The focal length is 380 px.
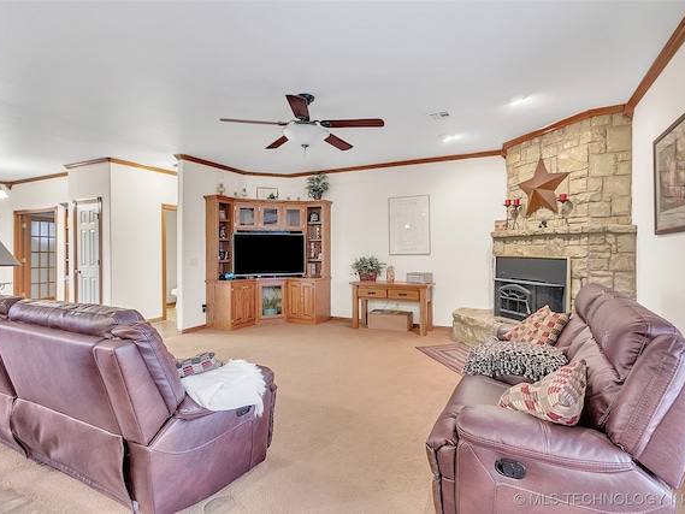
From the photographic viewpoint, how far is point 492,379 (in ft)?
7.38

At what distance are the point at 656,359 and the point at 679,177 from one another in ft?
6.32

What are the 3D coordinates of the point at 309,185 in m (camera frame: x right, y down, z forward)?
(-0.54, -1.19, 6.39)

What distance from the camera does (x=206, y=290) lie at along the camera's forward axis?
587cm

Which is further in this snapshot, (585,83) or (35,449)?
(585,83)

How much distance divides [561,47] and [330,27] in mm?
1578

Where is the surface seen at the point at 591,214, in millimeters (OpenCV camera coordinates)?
(2502, -423, 3755)

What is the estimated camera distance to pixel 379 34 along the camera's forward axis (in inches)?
94.3

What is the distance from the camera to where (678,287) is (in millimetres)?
2547

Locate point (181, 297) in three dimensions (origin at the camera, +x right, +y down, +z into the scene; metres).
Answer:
(-2.32, 0.59, 5.51)

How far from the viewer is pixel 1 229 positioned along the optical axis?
7623mm

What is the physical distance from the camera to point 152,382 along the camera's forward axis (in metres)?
1.61

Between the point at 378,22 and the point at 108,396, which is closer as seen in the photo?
the point at 108,396

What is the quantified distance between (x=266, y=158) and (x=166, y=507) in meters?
4.68

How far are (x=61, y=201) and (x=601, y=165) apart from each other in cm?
828

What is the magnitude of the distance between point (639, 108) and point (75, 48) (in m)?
4.49

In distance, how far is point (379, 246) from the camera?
610cm

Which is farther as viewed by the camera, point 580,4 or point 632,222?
point 632,222

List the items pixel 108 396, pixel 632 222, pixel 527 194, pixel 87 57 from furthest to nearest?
1. pixel 527 194
2. pixel 632 222
3. pixel 87 57
4. pixel 108 396

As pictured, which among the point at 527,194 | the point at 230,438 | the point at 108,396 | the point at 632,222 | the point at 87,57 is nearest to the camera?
the point at 108,396

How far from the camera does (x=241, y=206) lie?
20.1 ft

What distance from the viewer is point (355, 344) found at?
190 inches

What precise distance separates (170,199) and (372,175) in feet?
11.4
